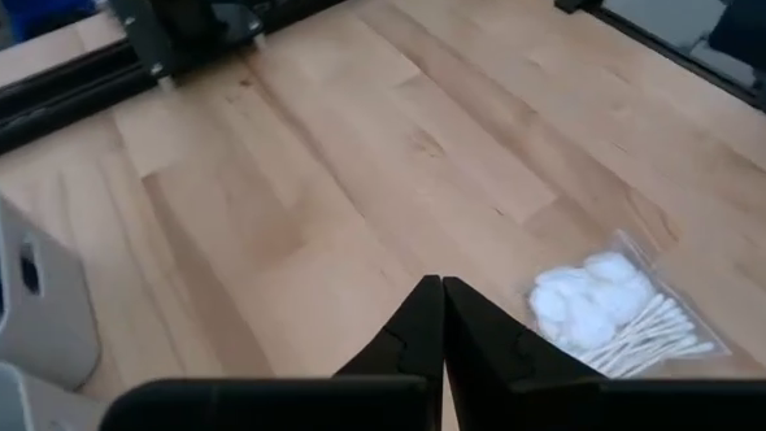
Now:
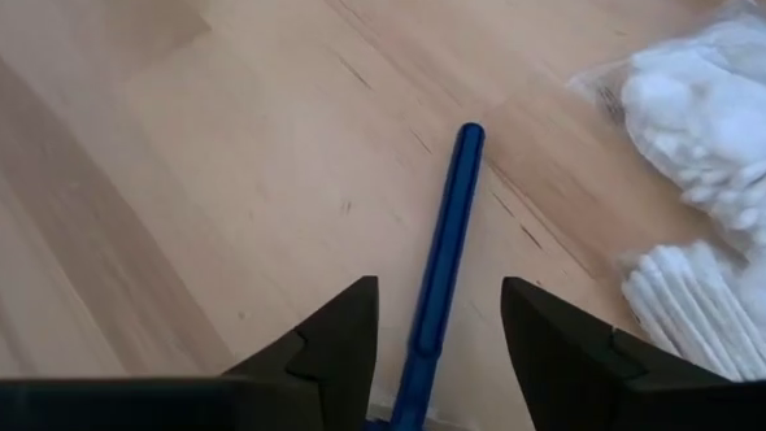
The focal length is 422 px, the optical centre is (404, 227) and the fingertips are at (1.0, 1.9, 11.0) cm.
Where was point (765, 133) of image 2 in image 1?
[597, 333]
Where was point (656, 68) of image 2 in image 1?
[547, 286]
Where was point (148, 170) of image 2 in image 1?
[270, 326]
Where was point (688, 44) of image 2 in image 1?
[570, 272]
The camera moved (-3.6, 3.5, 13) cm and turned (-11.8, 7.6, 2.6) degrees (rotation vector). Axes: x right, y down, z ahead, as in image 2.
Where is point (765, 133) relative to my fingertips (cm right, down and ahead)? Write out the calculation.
In image 1: (597, 333)
Lens distortion: small
Corrected for the turn = (597, 333) rotated by (11.8, -7.6, -2.6) degrees = (531, 234)
Shift in x = 531 - 765 = -234 px
Pixels from centre = 531 - 404 = 127 px
Depth = (focal length * move right - pixels from centre * move ahead) / shift = (422 * (-3.6) - 127 * 13) / (-234) = (-1519.2 - 1651) / (-234) = -3170.2 / (-234) = 13.5 cm
Right of the camera: about 11.7 cm
Down from the camera: about -3.1 cm
Offset = (right, down, depth) - fingertips = (11.7, -3.1, 13.5) - (1.0, 1.9, 11.0) = (10.7, -5.0, 2.5) cm
Is that point where the fingertips would close? no
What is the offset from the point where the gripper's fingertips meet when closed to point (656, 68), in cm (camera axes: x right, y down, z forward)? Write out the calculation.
In image 1: (547, 286)
Lens distortion: small
Corrected for the turn = (547, 286) rotated by (11.8, -7.6, -2.6) degrees = (487, 193)
Shift in x = 487 - 656 = -169 px
Pixels from centre = 487 - 404 = 83 px
Depth = (focal length * move right - pixels from centre * move ahead) / shift = (422 * (-3.6) - 83 * 13) / (-169) = (-1519.2 - 1079) / (-169) = -2598.2 / (-169) = 15.4 cm
Right of the camera = (x - centre x) * depth / focal length = (656 - 404) * 15.4 / 422 = 9.2 cm
Down from the camera = (y - centre y) * depth / focal length = (68 - 227) * 15.4 / 422 = -5.8 cm
Offset = (right, down, depth) - fingertips = (9.2, -5.8, 15.4) - (1.0, 1.9, 11.0) = (8.2, -7.7, 4.4) cm
Is that point where the fingertips would close? no
